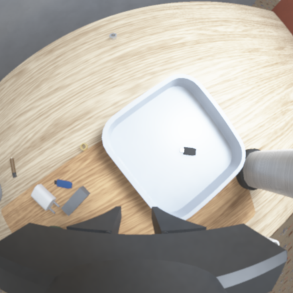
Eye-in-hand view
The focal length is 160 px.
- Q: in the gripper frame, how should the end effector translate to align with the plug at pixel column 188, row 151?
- It needs 9.4 centimeters to the right and 6.9 centimeters up.
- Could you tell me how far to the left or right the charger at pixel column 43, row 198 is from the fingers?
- Just about 17.6 centimeters to the left.
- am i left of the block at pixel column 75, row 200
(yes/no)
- No
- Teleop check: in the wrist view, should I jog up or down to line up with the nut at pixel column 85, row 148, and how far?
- Shift 7.4 centimeters up to line up.
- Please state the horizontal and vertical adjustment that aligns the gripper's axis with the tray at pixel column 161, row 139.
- Move 4.5 centimeters to the right and 9.0 centimeters up to align with the tray.
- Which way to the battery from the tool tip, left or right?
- I'd say left.
